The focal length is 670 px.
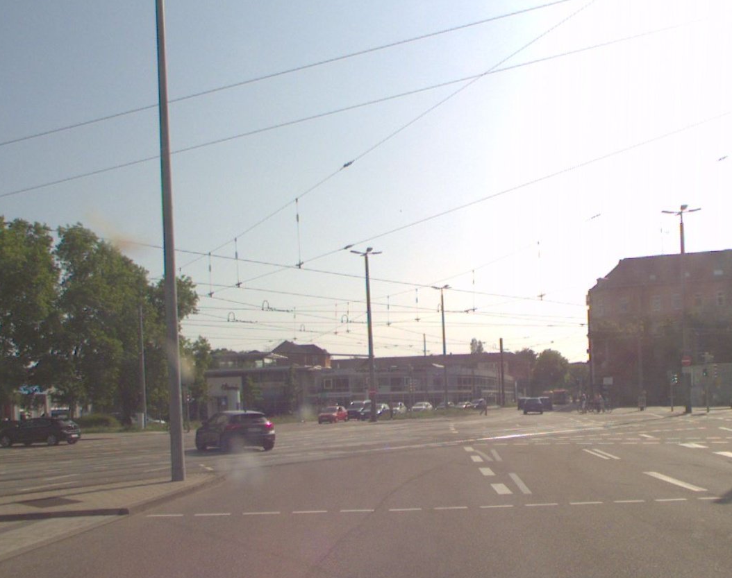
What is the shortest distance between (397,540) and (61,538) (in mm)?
3961

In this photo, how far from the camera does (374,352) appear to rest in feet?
179

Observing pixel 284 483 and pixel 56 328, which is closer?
pixel 284 483

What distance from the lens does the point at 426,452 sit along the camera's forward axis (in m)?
19.2

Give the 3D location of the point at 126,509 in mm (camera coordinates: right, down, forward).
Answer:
(-3404, 3153, 9601)

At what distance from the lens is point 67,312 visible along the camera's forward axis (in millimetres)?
63178

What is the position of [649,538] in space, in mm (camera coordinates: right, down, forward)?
(3133, 2696, 6866)

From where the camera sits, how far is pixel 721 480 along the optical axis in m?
11.8

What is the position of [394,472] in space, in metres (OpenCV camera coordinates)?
(0.68, 4.02, 14.43)

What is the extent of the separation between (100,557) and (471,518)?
447cm

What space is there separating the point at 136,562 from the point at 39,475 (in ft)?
39.5

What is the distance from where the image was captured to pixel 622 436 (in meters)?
23.6

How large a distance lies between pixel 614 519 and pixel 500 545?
2.29 m

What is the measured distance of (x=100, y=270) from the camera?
68477 mm

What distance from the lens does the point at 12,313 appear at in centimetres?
5917

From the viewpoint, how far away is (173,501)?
428 inches

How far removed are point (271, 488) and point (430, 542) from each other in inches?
235

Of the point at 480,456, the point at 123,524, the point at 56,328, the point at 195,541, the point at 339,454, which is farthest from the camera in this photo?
the point at 56,328

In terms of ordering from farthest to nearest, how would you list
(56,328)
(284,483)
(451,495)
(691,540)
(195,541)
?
(56,328) > (284,483) > (451,495) > (195,541) > (691,540)

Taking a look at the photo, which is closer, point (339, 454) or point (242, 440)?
point (339, 454)

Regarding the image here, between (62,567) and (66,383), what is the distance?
172 feet

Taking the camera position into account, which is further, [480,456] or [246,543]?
[480,456]

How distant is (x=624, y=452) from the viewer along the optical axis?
57.9 feet
